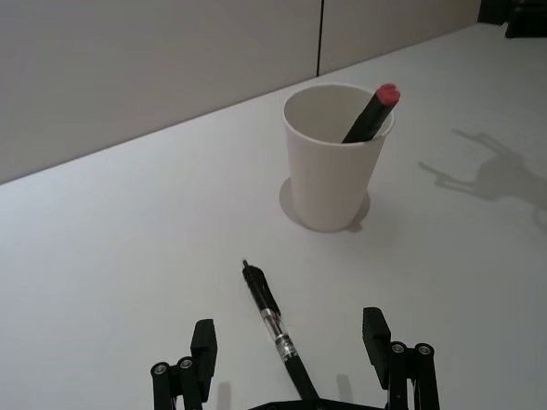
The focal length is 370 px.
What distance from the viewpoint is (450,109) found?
1.625 feet

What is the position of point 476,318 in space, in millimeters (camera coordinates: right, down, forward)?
(168, 94, 300)

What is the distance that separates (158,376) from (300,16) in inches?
17.36

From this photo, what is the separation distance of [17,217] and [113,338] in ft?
0.554

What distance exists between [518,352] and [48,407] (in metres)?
0.344

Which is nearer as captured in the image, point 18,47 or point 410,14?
point 18,47

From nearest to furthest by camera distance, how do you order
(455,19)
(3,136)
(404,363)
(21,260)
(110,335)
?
(404,363)
(110,335)
(21,260)
(3,136)
(455,19)

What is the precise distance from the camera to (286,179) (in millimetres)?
396

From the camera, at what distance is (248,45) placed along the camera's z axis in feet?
1.445

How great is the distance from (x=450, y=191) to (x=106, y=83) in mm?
380

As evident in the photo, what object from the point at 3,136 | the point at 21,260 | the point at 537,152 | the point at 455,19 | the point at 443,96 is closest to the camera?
the point at 21,260

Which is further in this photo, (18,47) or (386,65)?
(386,65)

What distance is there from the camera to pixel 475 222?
0.366 m

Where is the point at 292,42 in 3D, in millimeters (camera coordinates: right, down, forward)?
(24, -211, 472)

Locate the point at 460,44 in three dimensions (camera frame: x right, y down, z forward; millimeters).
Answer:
(325, -279, 629)

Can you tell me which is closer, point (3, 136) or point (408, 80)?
point (3, 136)

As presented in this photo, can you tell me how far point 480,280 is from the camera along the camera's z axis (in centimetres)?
32.2

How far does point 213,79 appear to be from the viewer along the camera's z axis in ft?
1.447

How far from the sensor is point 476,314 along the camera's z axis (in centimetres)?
30.2

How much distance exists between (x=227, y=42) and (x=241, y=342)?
32.8 centimetres

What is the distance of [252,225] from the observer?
35.1cm

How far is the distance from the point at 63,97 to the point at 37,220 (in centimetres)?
12.3

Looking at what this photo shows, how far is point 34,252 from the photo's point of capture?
322mm
